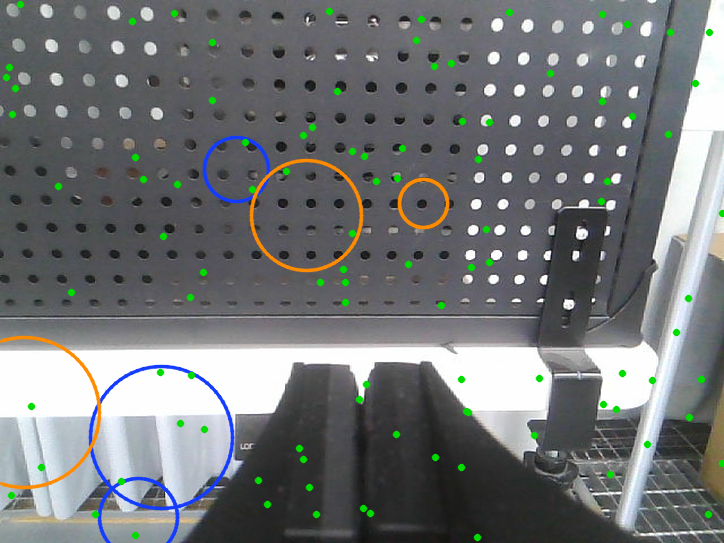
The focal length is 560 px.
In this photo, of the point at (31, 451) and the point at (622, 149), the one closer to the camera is the point at (622, 149).
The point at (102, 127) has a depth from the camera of 301 millimetres.
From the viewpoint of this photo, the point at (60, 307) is 338 millimetres away.
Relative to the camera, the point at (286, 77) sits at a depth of 296 millimetres.
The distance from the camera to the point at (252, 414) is 334 millimetres.
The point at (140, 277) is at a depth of 333 millimetres.
